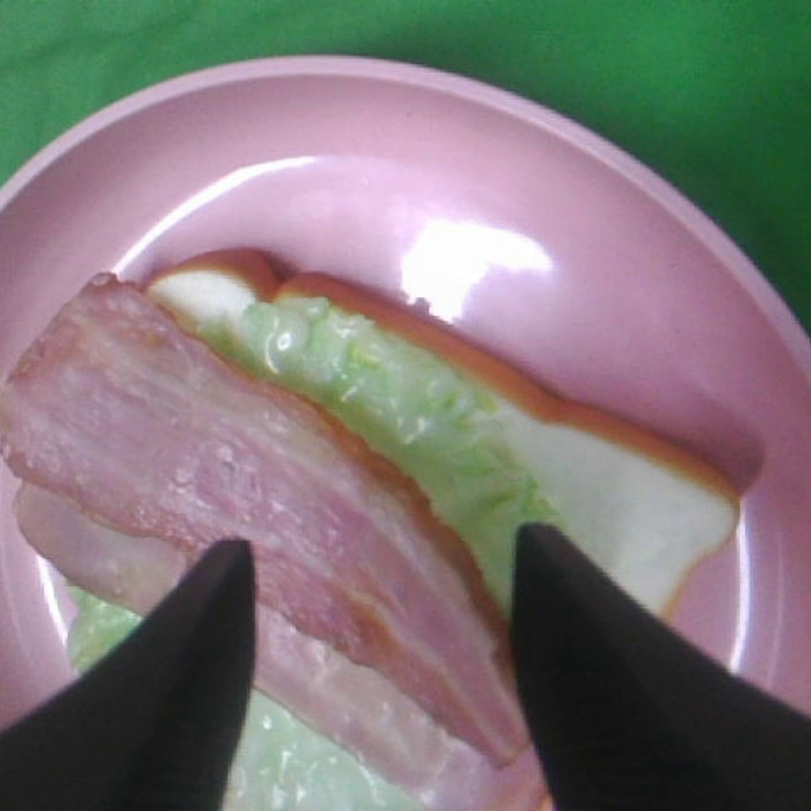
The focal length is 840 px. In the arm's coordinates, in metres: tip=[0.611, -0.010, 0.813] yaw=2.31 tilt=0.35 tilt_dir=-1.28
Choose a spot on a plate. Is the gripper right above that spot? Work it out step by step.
Plate: pixel (424, 185)
Spot straight below the gripper: (433, 500)
Offset right in the image ≈ -0.010 m
Offset up in the image ≈ 0.058 m
Image right, in the arm's axes = (cos(yaw), sin(yaw)) = (cos(2.31), sin(2.31)) = (-0.674, 0.739)
Image up, in the arm's axes = (-sin(yaw), cos(yaw)) = (-0.739, -0.674)
Move = offset right * image right + offset up * image up = -0.010 * (-0.674, 0.739) + 0.058 * (-0.739, -0.674) = (-0.036, -0.046) m
New position = tip + move = (0.611, -0.010) + (-0.036, -0.046) = (0.575, -0.056) m
Distance to move = sqrt((-0.036)^2 + (-0.046)^2) = 0.058 m
Lined up (within 0.02 m)? 0.058 >= 0.02, so no
